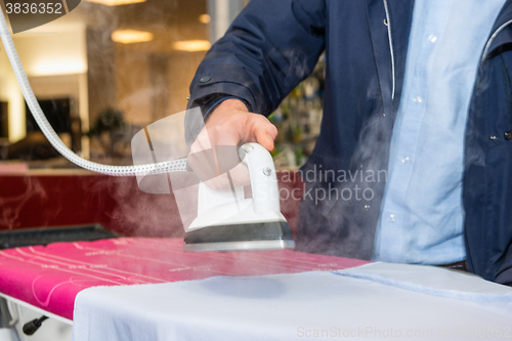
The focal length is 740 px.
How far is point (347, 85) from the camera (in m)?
1.622
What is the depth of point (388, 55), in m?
1.558
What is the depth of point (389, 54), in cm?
155.8
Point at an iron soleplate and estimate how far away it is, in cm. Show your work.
Location: (240, 246)
Endpoints: (183, 248), (294, 244)
Span in pixels = √((294 - 183)² + (248 - 244)²) = 111 px
Real span ≈ 17.1 cm
Distance = focal length · real span / span in pixels = 740 · 17.1 / 111 = 114.0 cm
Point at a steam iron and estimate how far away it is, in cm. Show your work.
Location: (242, 212)
Endpoints: (202, 251), (275, 175)
Span in pixels = √((275 - 202)² + (251 - 175)²) = 105 px
Real span ≈ 16.9 cm
Distance = focal length · real span / span in pixels = 740 · 16.9 / 105 = 119.1 cm
